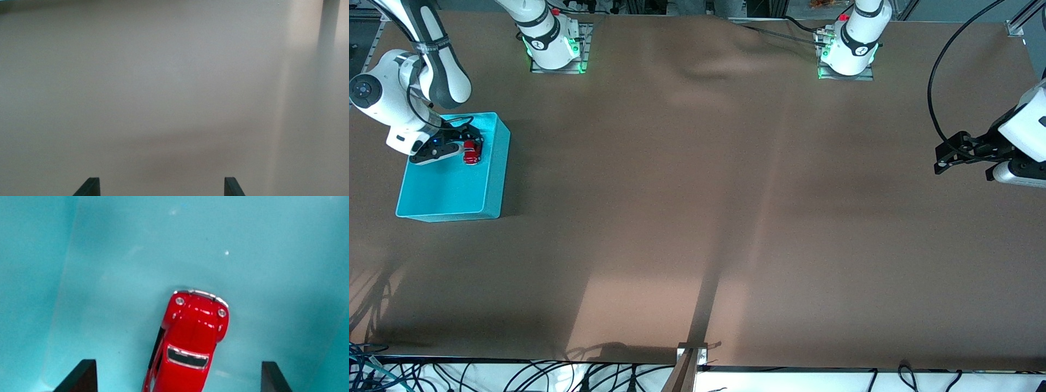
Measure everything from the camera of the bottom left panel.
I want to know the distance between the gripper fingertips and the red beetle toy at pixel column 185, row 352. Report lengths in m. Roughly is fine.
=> 0.03 metres
